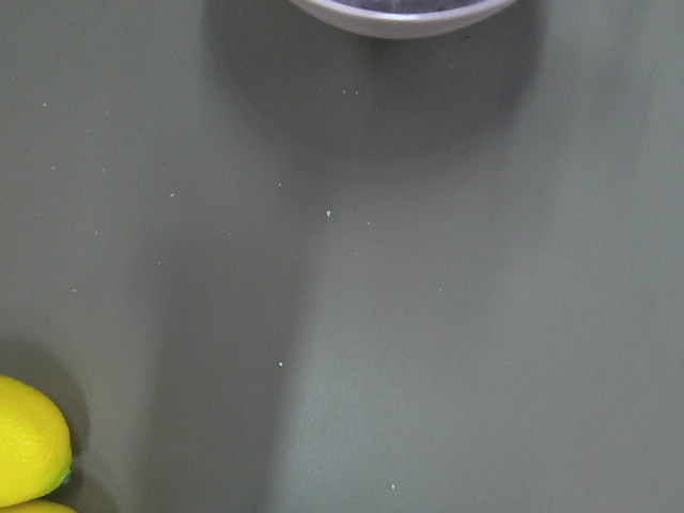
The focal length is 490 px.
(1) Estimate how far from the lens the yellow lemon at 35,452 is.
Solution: 28.6 cm.
